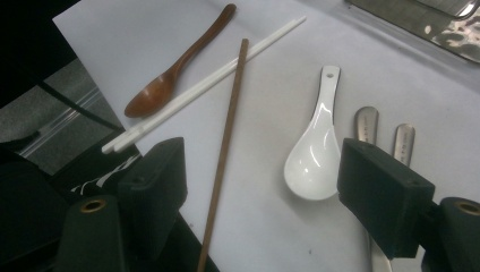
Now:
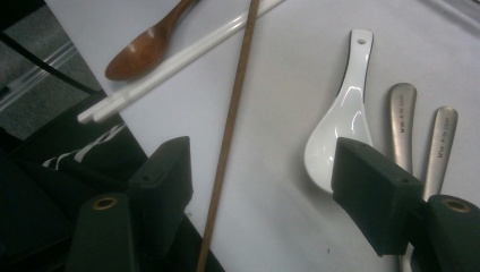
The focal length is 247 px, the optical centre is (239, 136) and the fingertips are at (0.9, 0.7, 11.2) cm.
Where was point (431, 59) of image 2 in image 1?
[390, 86]
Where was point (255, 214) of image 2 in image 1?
[246, 223]
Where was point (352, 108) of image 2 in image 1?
[323, 129]
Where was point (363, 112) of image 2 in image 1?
[333, 132]
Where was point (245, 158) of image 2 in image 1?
[237, 176]
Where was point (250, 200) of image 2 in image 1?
[242, 210]
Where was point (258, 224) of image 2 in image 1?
[249, 231]
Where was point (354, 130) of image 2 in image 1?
[326, 147]
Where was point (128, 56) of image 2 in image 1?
[143, 97]
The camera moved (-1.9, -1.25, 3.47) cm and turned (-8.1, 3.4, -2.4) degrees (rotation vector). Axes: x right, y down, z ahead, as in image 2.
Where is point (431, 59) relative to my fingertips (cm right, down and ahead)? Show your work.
Match in image 1: (390, 86)
Lens distortion: small
Without the rotation = (390, 86) rotated by (8.1, -3.4, 2.4) degrees = (378, 57)
Shift in x = 378 − 431 = -53 px
Pixels from centre = 378 − 239 = 139 px
Depth = (focal length × move right − pixels from centre × move ahead) / shift = (247 × (-1.9) − 139 × 3.47) / (-53) = (-469.3 − 482.33) / (-53) = -951.63 / (-53) = 18.0 cm
Right of the camera ≈ 14.2 cm
Down from the camera ≈ -5.6 cm
From the fingertips = (right, down, depth) − fingertips = (14.2, -5.6, 18.0) − (0.9, 0.7, 11.2) = (13.3, -6.3, 6.8) cm
If I closed now, would that point be between the fingertips? no
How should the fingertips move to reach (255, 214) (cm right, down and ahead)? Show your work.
Match in image 1: (246, 223)
Lens distortion: small
Without the rotation = (246, 223) rotated by (8.1, -3.4, 2.4) degrees = (229, 185)
Shift in y = 185 − 214 = -29 px
Pixels from centre = 185 − 136 = 49 px
Depth = (focal length × move down − pixels from centre × move ahead) / shift = (247 × (-1.25) − 49 × 3.47) / (-29) = (-308.75 − 170.03) / (-29) = -478.78 / (-29) = 16.5 cm
Right of the camera = (x − centre x) × depth / focal length = (255 − 239) × 16.5 / 247 = 1.1 cm
Down from the camera = (y − centre y) × depth / focal length = (214 − 136) × 16.5 / 247 = 5.2 cm
From the fingertips = (right, down, depth) − fingertips = (1.1, 5.2, 16.5) − (0.9, 0.7, 11.2) = (0.2, 4.5, 5.3) cm
If I closed now, would that point be between the fingertips? no
